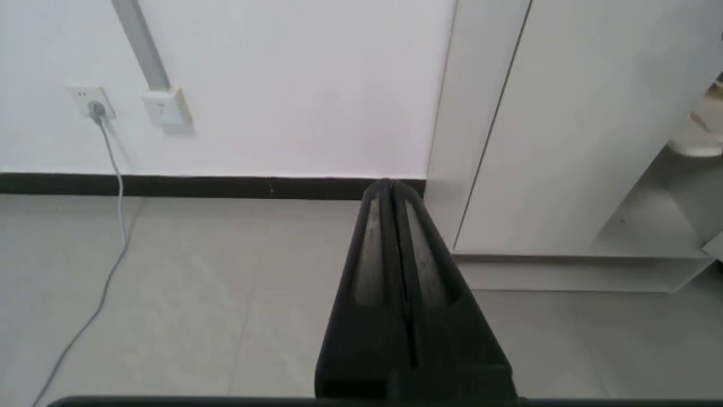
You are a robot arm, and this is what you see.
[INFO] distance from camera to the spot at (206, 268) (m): 0.66
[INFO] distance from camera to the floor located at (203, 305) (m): 0.61
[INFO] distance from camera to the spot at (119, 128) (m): 0.66
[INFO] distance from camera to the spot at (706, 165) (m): 0.54
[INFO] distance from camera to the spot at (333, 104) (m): 0.62
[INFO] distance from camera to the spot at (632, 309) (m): 0.62
